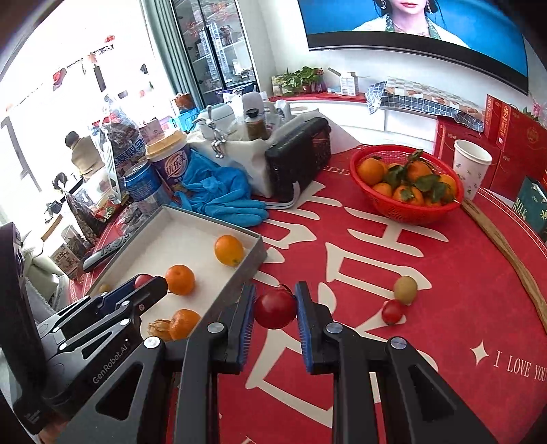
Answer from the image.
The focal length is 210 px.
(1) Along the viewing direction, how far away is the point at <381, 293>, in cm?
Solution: 18.8
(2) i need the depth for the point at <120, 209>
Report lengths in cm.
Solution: 44.7
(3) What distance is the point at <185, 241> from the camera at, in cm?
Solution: 29.4
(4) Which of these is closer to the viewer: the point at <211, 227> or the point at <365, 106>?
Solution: point at <211, 227>
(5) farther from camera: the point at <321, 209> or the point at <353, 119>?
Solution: point at <353, 119>
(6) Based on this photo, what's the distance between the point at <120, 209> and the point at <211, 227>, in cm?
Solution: 36.8
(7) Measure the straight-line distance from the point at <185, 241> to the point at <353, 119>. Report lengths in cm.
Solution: 155.8
